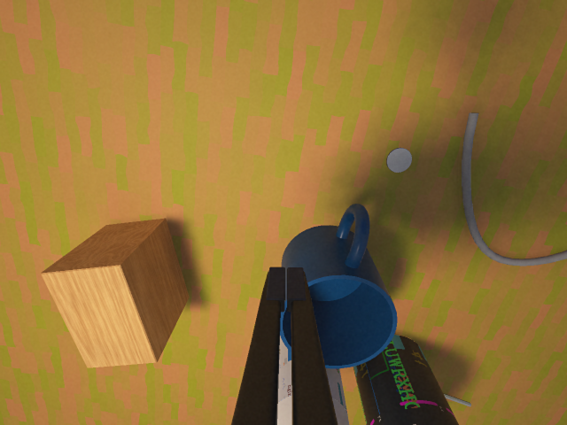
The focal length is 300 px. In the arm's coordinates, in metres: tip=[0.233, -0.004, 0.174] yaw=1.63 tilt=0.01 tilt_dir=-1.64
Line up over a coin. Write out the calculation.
Coin: pixel (399, 159)
Going straight down, the gripper lands at: (288, 193)
Offset right in the picture ≈ 0.090 m
Offset up in the picture ≈ 0.031 m
Picture right, in the arm's axes = (cos(yaw), sin(yaw)) = (cos(1.63), sin(1.63)) = (-0.059, 0.998)
Picture up, in the arm's axes = (-sin(yaw), cos(yaw)) = (-0.998, -0.059)
Move = offset right × picture right + offset up × picture up = 0.090 × (-0.059, 0.998) + 0.031 × (-0.998, -0.059) = (-0.036, 0.088) m
Goal = tip + move = (0.233, -0.004) + (-0.036, 0.088) = (0.197, 0.084) m
Distance to move = √((-0.036)² + 0.088²) = 0.095 m
Lined up to begin with (within 0.02 m)? 0.095 ≥ 0.02, so no
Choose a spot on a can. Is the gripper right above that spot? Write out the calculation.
Can: pixel (401, 388)
Going straight down, the gripper lands at: (288, 193)
Offset right in the picture ≈ 0.098 m
Offset up in the picture ≈ -0.150 m
Picture right, in the arm's axes = (cos(yaw), sin(yaw)) = (cos(1.63), sin(1.63)) = (-0.059, 0.998)
Picture up, in the arm's axes = (-sin(yaw), cos(yaw)) = (-0.998, -0.059)
Move = offset right × picture right + offset up × picture up = 0.098 × (-0.059, 0.998) + (-0.150) × (-0.998, -0.059) = (0.144, 0.107) m
Goal = tip + move = (0.233, -0.004) + (0.144, 0.107) = (0.377, 0.103) m
Distance to move = √(0.144² + 0.107²) = 0.179 m
Lined up (within 0.02 m)? 0.179 ≥ 0.02, so no
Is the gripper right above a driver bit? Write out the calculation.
Driver bit: pixel (457, 400)
Going straight down, the gripper lands at: (288, 193)
Offset right in the picture ≈ 0.196 m
Offset up in the picture ≈ -0.244 m
Picture right, in the arm's axes = (cos(yaw), sin(yaw)) = (cos(1.63), sin(1.63)) = (-0.059, 0.998)
Picture up, in the arm's axes = (-sin(yaw), cos(yaw)) = (-0.998, -0.059)
Move = offset right × picture right + offset up × picture up = 0.196 × (-0.059, 0.998) + (-0.244) × (-0.998, -0.059) = (0.232, 0.210) m
Goal = tip + move = (0.233, -0.004) + (0.232, 0.210) = (0.465, 0.206) m
Distance to move = √(0.232² + 0.210²) = 0.313 m
Lined up (within 0.02 m)? 0.313 ≥ 0.02, so no
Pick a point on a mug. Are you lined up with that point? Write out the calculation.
Mug: pixel (342, 302)
Going straight down, the gripper lands at: (288, 193)
Offset right in the picture ≈ 0.053 m
Offset up in the picture ≈ -0.105 m
Picture right, in the arm's axes = (cos(yaw), sin(yaw)) = (cos(1.63), sin(1.63)) = (-0.059, 0.998)
Picture up, in the arm's axes = (-sin(yaw), cos(yaw)) = (-0.998, -0.059)
Move = offset right × picture right + offset up × picture up = 0.053 × (-0.059, 0.998) + (-0.105) × (-0.998, -0.059) = (0.102, 0.059) m
Goal = tip + move = (0.233, -0.004) + (0.102, 0.059) = (0.335, 0.055) m
Distance to move = √(0.102² + 0.059²) = 0.118 m
Lined up (within 0.02 m)? 0.118 ≥ 0.02, so no
